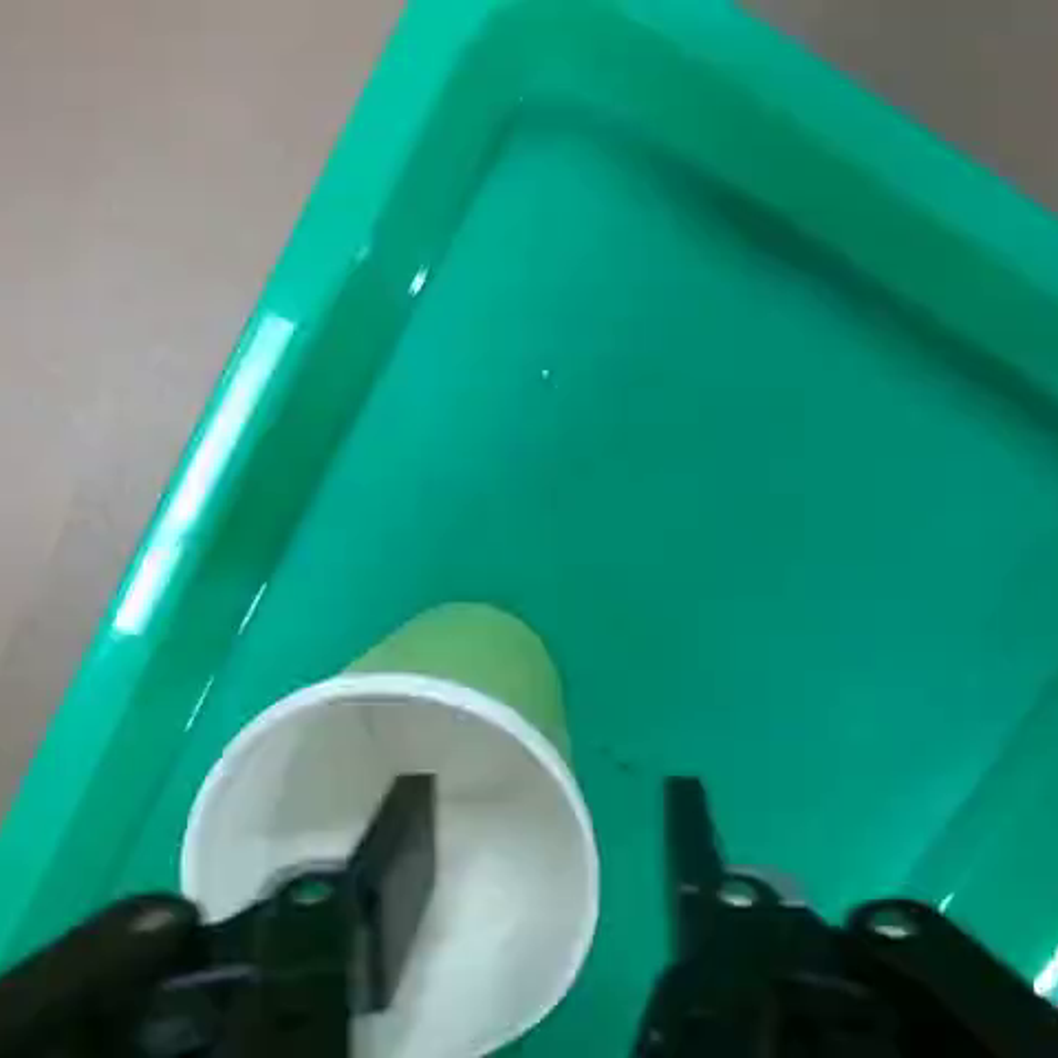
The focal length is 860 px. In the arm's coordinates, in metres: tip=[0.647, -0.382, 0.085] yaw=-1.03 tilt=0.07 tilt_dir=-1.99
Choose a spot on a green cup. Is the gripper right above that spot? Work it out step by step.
Green cup: pixel (501, 882)
Spot straight below the gripper: (551, 818)
Gap right in the picture ≈ -0.011 m
Gap up in the picture ≈ -0.018 m
Picture right, in the arm's axes = (cos(yaw), sin(yaw)) = (cos(-1.03), sin(-1.03)) = (0.515, -0.857)
Picture up, in the arm's axes = (-sin(yaw), cos(yaw)) = (0.857, 0.515)
Move = gap right × picture right + gap up × picture up = -0.011 × (0.515, -0.857) + (-0.018) × (0.857, 0.515) = (-0.021, 0.000) m
Goal = tip + move = (0.647, -0.382) + (-0.021, 0.000) = (0.626, -0.382) m
Distance to move = √((-0.021)² + 0.000²) = 0.021 m
Lined up (within 0.02 m)? 0.021 ≥ 0.02, so no
